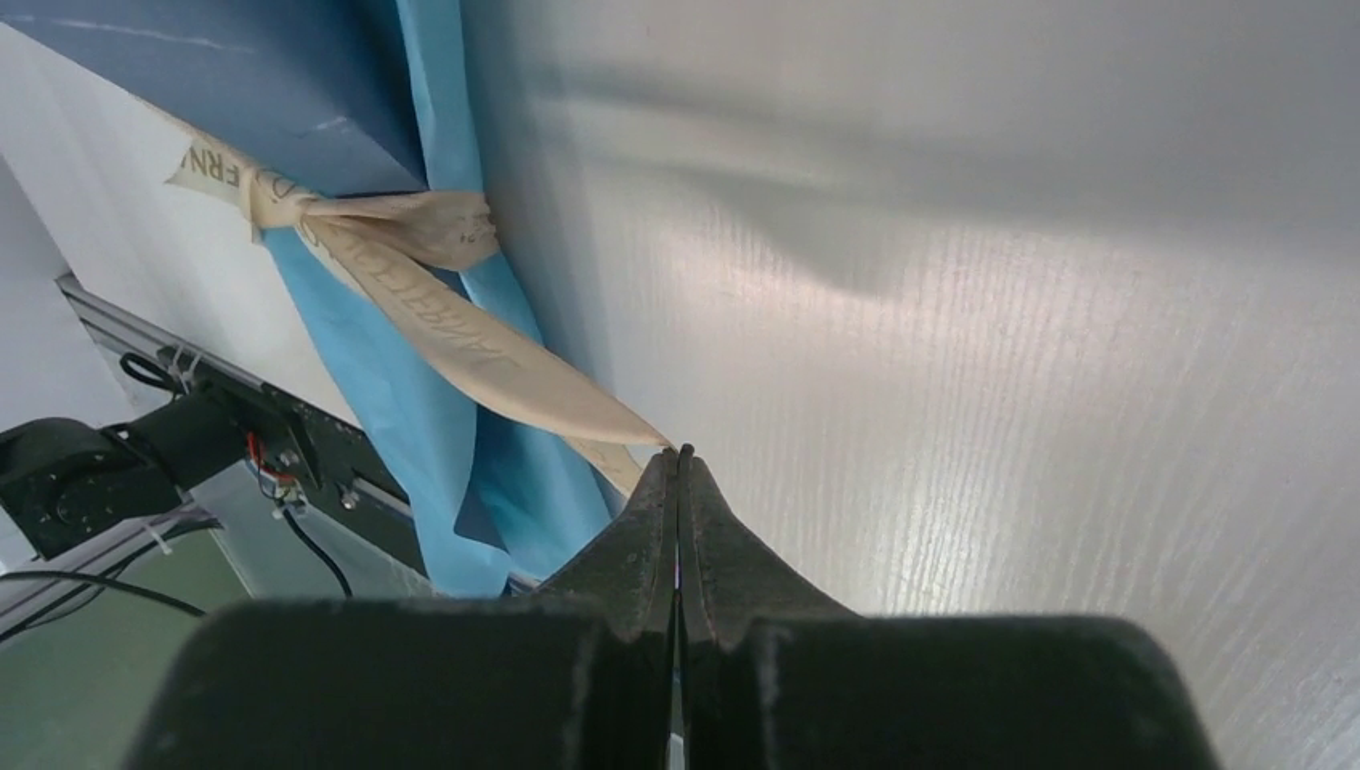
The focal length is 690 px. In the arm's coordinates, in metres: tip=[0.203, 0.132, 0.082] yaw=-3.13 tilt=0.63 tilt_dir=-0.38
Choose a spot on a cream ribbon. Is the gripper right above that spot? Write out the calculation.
Cream ribbon: pixel (380, 233)
Spot straight below the gripper: (827, 310)
Gap right in the image ≈ -0.120 m
Gap up in the image ≈ 0.014 m
Image right, in the arm's axes = (cos(yaw), sin(yaw)) = (cos(-3.13), sin(-3.13)) = (-1.000, -0.012)
Image up, in the arm's axes = (-sin(yaw), cos(yaw)) = (0.012, -1.000)
Move = gap right × image right + gap up × image up = -0.120 × (-1.000, -0.012) + 0.014 × (0.012, -1.000) = (0.120, -0.013) m
Target = tip + move = (0.203, 0.132) + (0.120, -0.013) = (0.323, 0.119) m
Distance to move = √(0.120² + (-0.013)²) = 0.121 m
Lined up (within 0.02 m)? 0.121 ≥ 0.02, so no
